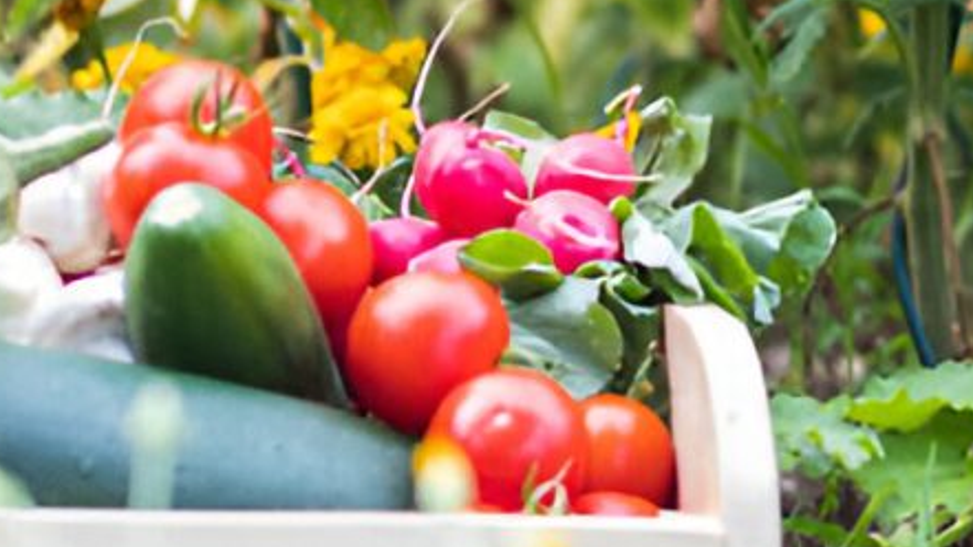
* **lens-to-wooden slat seen at (731,497) distance:** 124 cm
* **object width the ripe red tomato seen at (424,345):** 6 cm
* **range to the ripe red tomato seen at (424,345):** 134 cm
